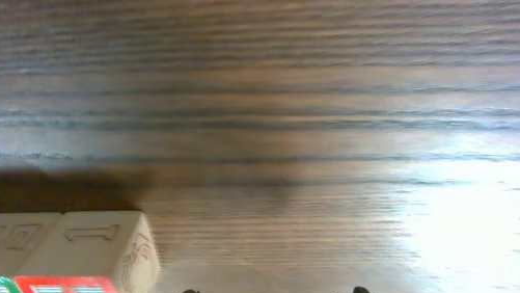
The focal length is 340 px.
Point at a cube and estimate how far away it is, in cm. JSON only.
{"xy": [85, 281], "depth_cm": 9.7}
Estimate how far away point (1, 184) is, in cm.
11.8
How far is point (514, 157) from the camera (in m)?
0.100
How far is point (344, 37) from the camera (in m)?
0.085
